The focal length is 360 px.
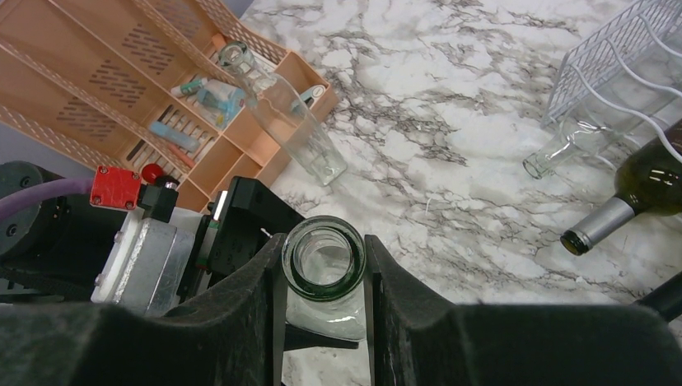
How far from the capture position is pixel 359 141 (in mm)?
548

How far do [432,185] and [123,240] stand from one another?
1.320ft

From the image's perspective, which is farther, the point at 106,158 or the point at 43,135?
the point at 106,158

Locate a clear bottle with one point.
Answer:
(567,148)

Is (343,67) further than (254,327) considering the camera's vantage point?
Yes

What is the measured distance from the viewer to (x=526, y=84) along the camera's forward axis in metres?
0.498

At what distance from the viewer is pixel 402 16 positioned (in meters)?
0.605

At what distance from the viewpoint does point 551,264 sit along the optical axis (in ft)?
1.358

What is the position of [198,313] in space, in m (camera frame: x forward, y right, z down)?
(0.071, -0.028, 0.024)

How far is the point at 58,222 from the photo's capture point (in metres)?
0.191

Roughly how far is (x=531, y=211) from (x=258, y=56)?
18.72 inches

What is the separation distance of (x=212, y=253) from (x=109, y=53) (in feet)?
1.810

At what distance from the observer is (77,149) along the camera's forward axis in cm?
56.5

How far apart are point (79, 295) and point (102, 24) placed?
508 millimetres

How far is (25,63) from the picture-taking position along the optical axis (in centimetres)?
51.5

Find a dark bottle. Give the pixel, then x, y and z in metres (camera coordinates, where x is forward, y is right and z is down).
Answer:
(651, 190), at (0.354, 0.312, -0.003)

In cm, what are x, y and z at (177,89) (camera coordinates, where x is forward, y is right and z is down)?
(68.3, -31.3, -19.9)

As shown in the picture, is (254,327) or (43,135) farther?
(43,135)

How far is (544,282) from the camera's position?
41.0 cm
